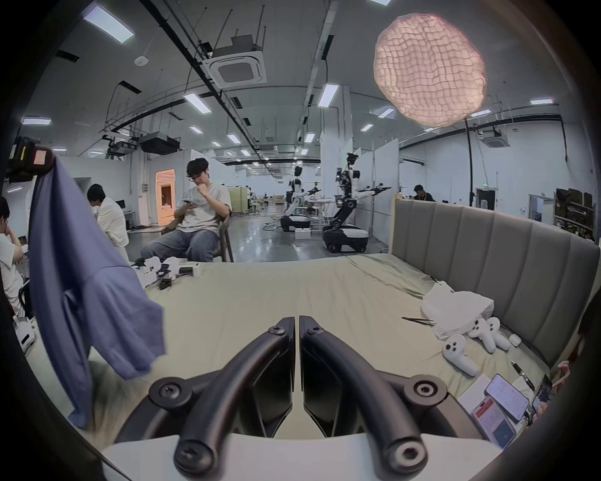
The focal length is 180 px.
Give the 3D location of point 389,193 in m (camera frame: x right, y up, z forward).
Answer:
(1.450, 0.786, 2.619)

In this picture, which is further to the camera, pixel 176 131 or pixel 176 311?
pixel 176 131

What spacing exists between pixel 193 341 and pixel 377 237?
10.942 feet

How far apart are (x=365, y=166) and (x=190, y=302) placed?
12.888ft

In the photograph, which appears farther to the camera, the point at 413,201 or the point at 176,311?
the point at 413,201

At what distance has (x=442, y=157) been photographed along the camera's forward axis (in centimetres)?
527.1

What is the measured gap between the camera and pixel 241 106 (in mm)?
5563

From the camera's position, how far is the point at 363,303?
0.57 metres

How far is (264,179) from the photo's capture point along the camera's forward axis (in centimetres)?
737.6

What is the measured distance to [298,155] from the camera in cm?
739.6

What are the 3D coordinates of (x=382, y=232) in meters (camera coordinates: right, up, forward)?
(1.473, 0.154, 2.995)

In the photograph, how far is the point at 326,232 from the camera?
266.8 centimetres

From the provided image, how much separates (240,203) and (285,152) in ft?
10.12

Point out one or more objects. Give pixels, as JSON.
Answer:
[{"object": "grey headboard", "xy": [487, 241]}]

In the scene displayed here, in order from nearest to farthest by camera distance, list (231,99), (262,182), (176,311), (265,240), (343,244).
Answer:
(176,311) → (343,244) → (265,240) → (231,99) → (262,182)

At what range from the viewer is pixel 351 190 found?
246.0 centimetres

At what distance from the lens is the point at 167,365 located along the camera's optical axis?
278mm

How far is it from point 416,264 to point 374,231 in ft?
8.91
